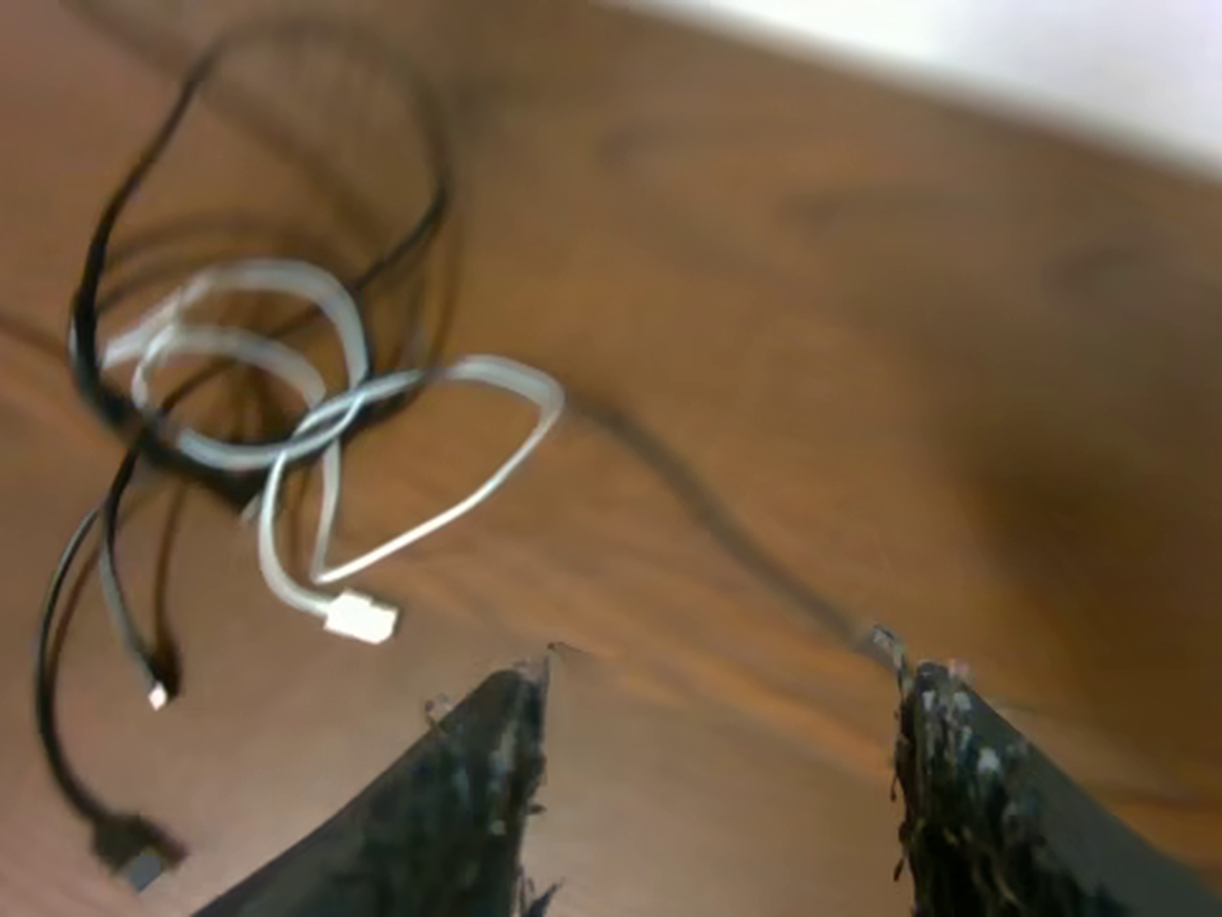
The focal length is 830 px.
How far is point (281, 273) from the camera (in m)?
0.399
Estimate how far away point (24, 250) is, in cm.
40.8
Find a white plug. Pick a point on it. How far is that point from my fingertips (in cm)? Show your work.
Where the fingertips would meet: at (700, 757), depth ≈ 9.5 cm
White plug: at (362, 620), depth ≈ 34.7 cm
Ahead = object depth - fingertip depth = 34.7 - 9.5 = 25.2 cm
Right of the fingertips ≈ -14.3 cm
Down from the fingertips ≈ 3.5 cm
Straight-line distance = √(ahead² + right² + down²) = √(25.2² + (-14.3)² + 3.5²) = 29.2 cm
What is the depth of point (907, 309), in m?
0.384
